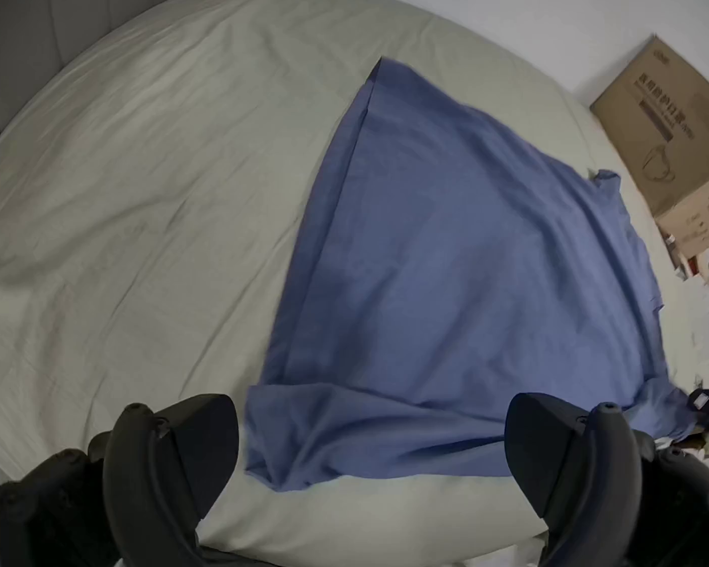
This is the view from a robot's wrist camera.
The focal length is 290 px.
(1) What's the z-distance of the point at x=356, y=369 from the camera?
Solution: 178mm.
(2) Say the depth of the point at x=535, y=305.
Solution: Approximately 243mm.
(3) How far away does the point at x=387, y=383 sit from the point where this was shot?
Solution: Estimated at 180mm.
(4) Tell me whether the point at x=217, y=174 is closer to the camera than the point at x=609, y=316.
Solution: yep
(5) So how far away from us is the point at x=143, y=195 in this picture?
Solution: It's roughly 180mm from the lens.
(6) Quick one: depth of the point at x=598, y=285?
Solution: Somewhere near 284mm.
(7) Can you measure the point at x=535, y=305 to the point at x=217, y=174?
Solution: Best guess: 310mm.
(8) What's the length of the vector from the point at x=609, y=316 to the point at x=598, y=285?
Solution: Looks like 44mm.
